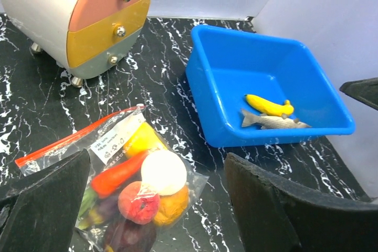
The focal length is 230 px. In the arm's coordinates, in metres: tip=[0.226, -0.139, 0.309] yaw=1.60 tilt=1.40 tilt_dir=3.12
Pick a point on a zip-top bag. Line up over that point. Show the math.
Zip-top bag: pixel (124, 173)
Going straight down, the gripper lands at: (105, 215)
Error right in the image ~ 0.022 m
Error up in the image ~ 0.064 m
Image right, in the arm's axes = (cos(yaw), sin(yaw)) = (cos(1.60), sin(1.60)) = (-0.029, 1.000)
Image up, in the arm's axes = (-sin(yaw), cos(yaw)) = (-1.000, -0.029)
Move = error right * image right + error up * image up = 0.022 * (-0.029, 1.000) + 0.064 * (-1.000, -0.029) = (-0.065, 0.020) m
New position = tip + move = (0.226, -0.139) + (-0.065, 0.020) = (0.161, -0.119) m
Length of the move = sqrt((-0.065)**2 + 0.020**2) = 0.068 m
Lined up before moving (within 0.02 m)? 0.068 >= 0.02, so no
